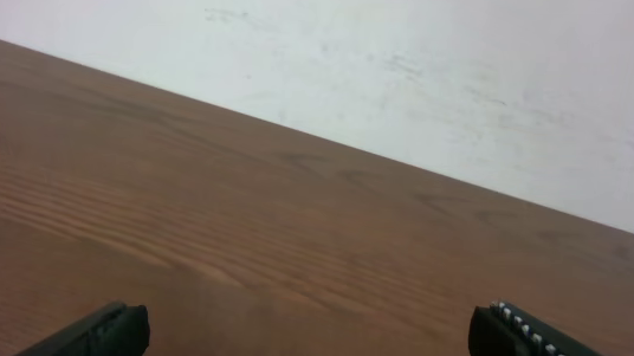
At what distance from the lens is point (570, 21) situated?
0.53 metres

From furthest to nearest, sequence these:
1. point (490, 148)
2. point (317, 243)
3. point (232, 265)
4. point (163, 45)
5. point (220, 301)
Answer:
1. point (490, 148)
2. point (163, 45)
3. point (317, 243)
4. point (232, 265)
5. point (220, 301)

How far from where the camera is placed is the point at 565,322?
1.312 feet

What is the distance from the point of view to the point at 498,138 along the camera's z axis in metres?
0.60

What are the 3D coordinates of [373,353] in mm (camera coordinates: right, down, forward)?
(44, 137, 296)

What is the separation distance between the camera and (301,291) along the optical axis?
32.9cm

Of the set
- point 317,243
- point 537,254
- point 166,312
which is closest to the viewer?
point 166,312

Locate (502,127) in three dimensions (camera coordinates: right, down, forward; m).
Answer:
(0.285, -0.078, 0.596)

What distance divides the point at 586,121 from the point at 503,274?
1.029ft

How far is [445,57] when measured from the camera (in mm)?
554

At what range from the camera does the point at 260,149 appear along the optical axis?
1.720 feet

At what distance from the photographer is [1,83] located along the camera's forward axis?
0.47 metres

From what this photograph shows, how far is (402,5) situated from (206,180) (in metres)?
0.35

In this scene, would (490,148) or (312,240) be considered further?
(490,148)

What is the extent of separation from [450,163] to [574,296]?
258mm

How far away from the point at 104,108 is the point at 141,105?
48 mm

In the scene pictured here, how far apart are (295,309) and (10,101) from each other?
0.42m

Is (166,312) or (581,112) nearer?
(166,312)

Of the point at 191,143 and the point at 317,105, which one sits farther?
the point at 317,105

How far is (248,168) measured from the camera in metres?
0.47

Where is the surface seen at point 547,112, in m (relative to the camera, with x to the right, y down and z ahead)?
(0.347, -0.098, 0.583)

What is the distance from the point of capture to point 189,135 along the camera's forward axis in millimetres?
502

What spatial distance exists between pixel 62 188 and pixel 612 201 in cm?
79.0
